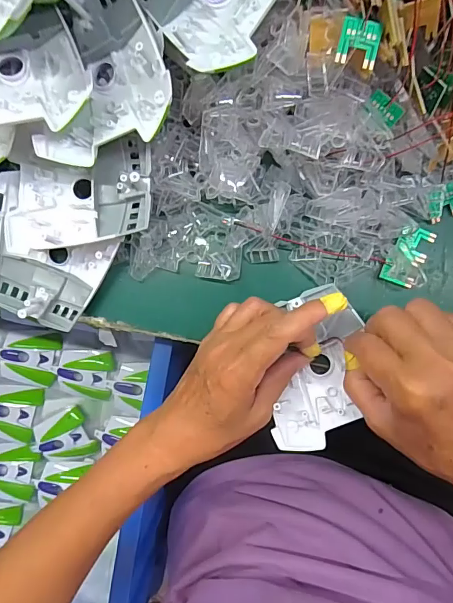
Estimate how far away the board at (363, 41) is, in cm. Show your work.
Edge pixels: (374, 21), (362, 69)
Actual span ≈ 3.0 cm
Span in the image = √((374 - 362)² + (69 - 21)²) = 49 px
Focal length ≈ 410 px
Depth = focal length × actual span / span in the image = 410 × 3.0 / 49 = 25.1 cm
